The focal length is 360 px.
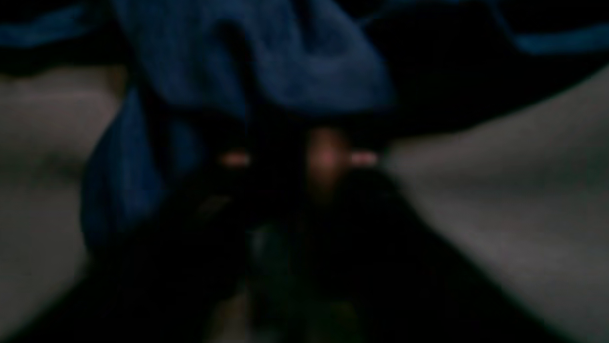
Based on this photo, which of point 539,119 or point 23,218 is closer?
point 539,119

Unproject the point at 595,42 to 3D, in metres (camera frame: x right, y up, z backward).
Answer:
(0.078, 0.035, -0.099)

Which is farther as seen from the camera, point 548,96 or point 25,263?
point 25,263

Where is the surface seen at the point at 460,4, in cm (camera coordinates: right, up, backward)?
(4.3, 4.6, -10.1)

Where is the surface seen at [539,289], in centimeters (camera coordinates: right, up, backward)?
(6.3, -3.2, -9.8)

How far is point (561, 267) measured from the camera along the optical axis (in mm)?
98

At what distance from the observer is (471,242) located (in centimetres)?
10.1

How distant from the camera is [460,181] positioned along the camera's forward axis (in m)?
0.104

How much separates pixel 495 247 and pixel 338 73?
0.065 meters

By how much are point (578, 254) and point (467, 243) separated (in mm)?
29

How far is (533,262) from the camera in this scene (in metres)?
0.098

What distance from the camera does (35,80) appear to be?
15.3cm

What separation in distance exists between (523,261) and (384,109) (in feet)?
0.182

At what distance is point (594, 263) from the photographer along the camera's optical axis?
9.7 cm

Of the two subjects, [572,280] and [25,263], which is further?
[25,263]

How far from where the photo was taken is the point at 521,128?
103 millimetres

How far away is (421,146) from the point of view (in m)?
0.108

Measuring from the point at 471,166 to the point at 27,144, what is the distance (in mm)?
173

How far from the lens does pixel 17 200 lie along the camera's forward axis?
0.486 ft

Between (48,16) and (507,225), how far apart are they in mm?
187

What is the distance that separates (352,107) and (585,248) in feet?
0.241
